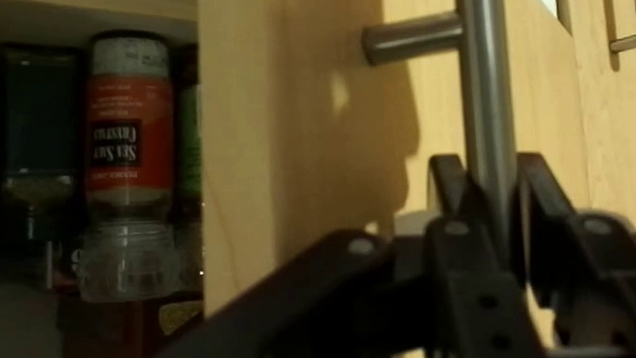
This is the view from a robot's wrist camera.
Operator: What is the distance between the camera and the spot at pixel <315, 129>? Use cm.
Robot: 15.1 centimeters.
Operator: Compute the depth of the spot at pixel <94, 232> in camera coordinates. Use cm.
Robot: 35.2 centimeters.
Operator: What's the z-distance of the spot at pixel <455, 267> from the camera? Use cm.
Robot: 11.4 centimeters.
Operator: In the actual world, the spot at pixel <455, 267> is how far from the spot at pixel <156, 53>? Use cm.
Robot: 27.9 centimeters.
Operator: what is distance between the spot at pixel <488, 224> and the spot at pixel <5, 270>
Use cm.
Robot: 48.0 centimeters.
Operator: Which lies at a shorter distance from the camera: the spot at pixel <5, 270> or the spot at pixel <363, 72>?
Robot: The spot at pixel <363, 72>.
